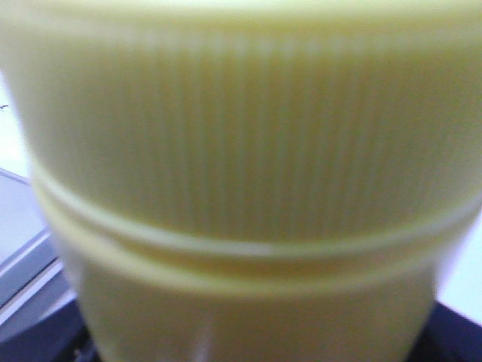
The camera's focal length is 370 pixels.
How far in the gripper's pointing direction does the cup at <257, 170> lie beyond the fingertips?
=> 1.2 inches
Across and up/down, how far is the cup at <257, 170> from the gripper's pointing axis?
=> 0.1 inches right; 0.9 inches up
